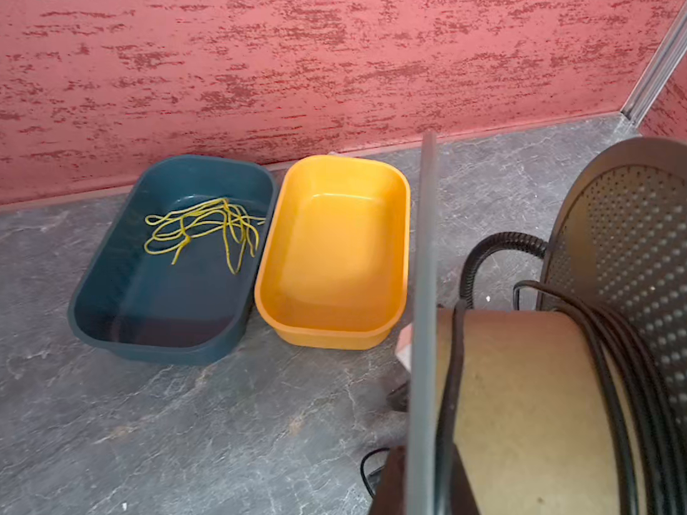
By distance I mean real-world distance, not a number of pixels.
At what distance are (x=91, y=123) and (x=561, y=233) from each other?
23.15 inches

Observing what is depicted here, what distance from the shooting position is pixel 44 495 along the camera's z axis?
450mm

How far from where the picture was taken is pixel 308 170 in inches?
23.17

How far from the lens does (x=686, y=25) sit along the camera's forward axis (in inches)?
24.40

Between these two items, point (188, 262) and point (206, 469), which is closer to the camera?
point (206, 469)

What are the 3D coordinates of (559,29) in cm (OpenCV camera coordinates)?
(33.9, -33.5, 59.3)

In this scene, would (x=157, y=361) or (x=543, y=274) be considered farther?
(x=157, y=361)

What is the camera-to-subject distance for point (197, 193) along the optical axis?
612 millimetres

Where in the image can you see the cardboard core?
(534, 440)

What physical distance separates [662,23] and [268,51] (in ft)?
2.193

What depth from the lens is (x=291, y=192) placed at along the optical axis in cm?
57.3

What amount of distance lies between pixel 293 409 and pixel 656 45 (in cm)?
82.7

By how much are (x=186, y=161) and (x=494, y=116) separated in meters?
0.502

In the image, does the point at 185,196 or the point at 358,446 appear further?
the point at 185,196

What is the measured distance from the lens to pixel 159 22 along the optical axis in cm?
49.2

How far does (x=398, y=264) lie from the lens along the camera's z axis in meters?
0.524

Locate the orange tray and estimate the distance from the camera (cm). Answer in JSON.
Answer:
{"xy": [339, 245], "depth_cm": 58.4}

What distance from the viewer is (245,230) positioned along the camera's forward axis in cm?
58.2

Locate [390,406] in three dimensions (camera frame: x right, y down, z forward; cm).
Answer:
(5.5, 15.3, 47.7)
